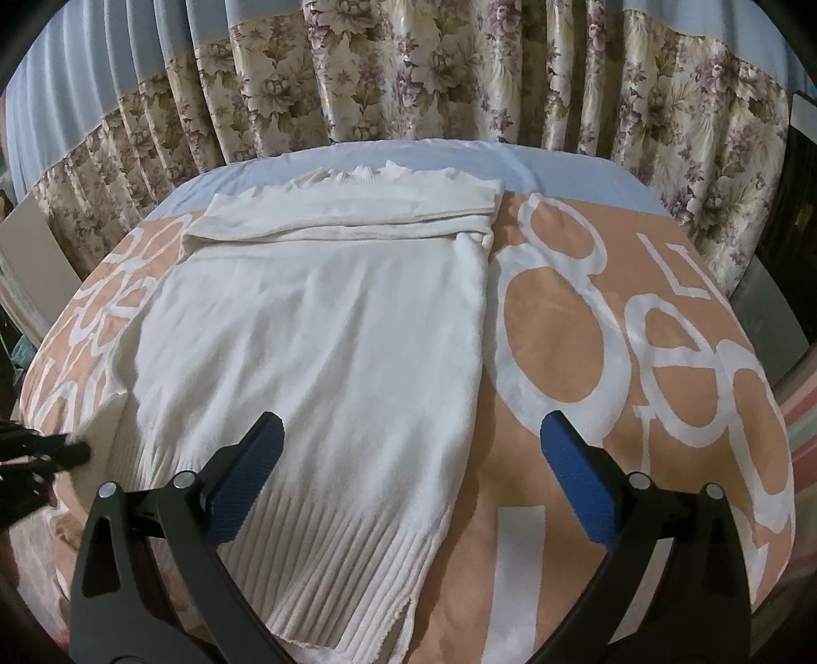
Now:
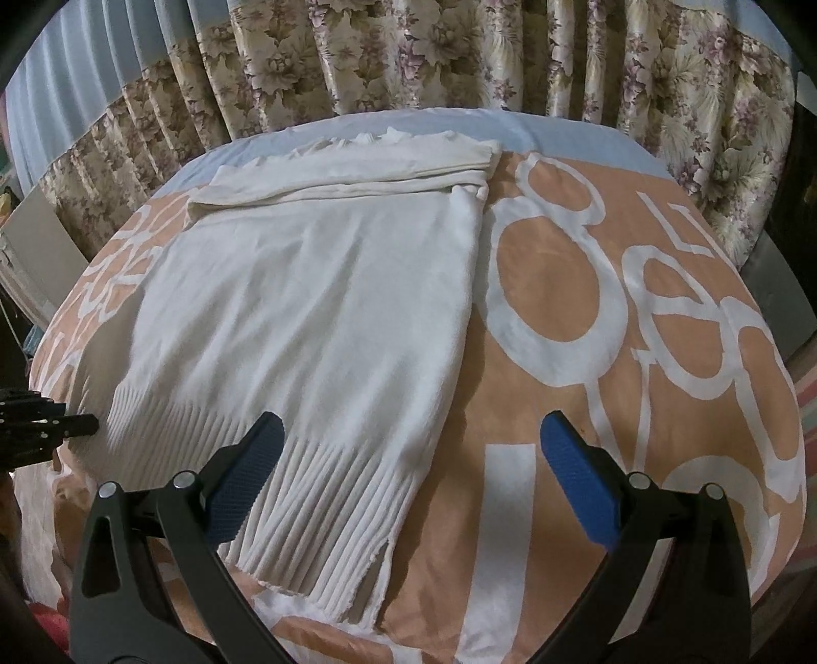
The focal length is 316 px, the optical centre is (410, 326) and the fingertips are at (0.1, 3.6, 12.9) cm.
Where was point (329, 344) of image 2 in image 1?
[341, 407]
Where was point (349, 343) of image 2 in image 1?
[361, 407]
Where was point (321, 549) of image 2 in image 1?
[345, 608]
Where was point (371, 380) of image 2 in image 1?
[386, 447]
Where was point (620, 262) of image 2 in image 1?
[622, 314]
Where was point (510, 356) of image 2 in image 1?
[519, 419]
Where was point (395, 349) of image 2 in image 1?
[408, 415]
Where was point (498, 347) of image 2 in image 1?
[508, 410]
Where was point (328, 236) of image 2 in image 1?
[334, 285]
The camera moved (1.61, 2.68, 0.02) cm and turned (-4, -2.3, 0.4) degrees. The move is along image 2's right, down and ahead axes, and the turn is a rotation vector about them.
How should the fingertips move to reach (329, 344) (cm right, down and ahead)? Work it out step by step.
Same point in image 1: (341, 407)
Lens distortion: too large to triangulate
Depth ≈ 19.5 cm
Right of the camera = (x - centre x) × depth / focal length = (329 - 410) × 19.5 / 316 = -5.0 cm
Down from the camera = (y - centre y) × depth / focal length = (344 - 326) × 19.5 / 316 = 1.1 cm
From the fingertips = (right, down, depth) - fingertips = (-5.0, 1.1, 19.5) - (0.1, 3.6, 12.9) = (-5.1, -2.5, 6.6) cm
Would closing now pinch that exact spot? no
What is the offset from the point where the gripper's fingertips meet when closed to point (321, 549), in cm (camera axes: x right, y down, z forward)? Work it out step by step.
Same point in image 1: (345, 608)
Lens distortion: significant, but it mostly cancels in the depth
Corrected for the turn = (345, 608) rotated by (4, 2.3, -0.4) degrees = (363, 569)
Disparity in x = 363 - 321 = 42 px
Pixels from centre = 363 - 410 = -47 px
Depth = (focal length × move right - pixels from centre × move ahead) / disparity = (316 × 1.61 - (-47) × 0.02) / 42 = (508.76 - (-0.94)) / 42 = 509.7 / 42 = 12.1 cm
Right of the camera ≈ -4.3 cm
Down from the camera ≈ 10.8 cm
From the fingertips = (right, down, depth) - fingertips = (-4.3, 10.8, 12.1) - (0.1, 3.6, 12.9) = (-4.4, 7.2, -0.8) cm
Would closing now pinch that exact spot? no
